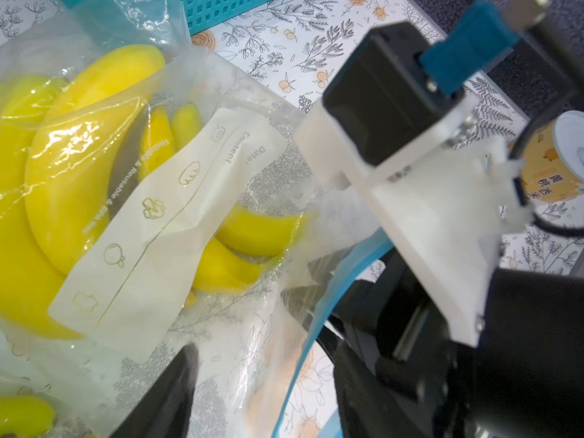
Which way should I jog the tool to line it up with the zip-top bag at (x=72, y=145), left or right? Answer in a sentence. -> Relative to the end effector, the zip-top bag at (x=72, y=145) falls on the left.
distance left right from fingers to the can at (x=551, y=168)? (Unit: centimeters) No need to be exact. Answer in a sentence. -> The TCP must translate sideways to align with the can at (x=551, y=168), by 27 centimeters to the right.
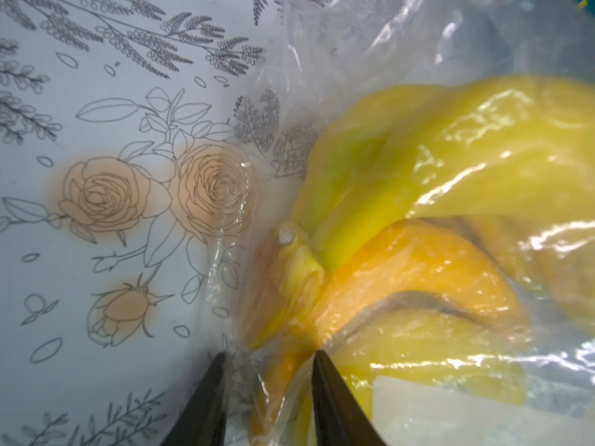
Which way should I jog the tool to line it up with the zip-top bag at (x=332, y=58), left or right? Answer in a sentence. -> Relative to the end effector, the zip-top bag at (x=332, y=58) falls on the right.
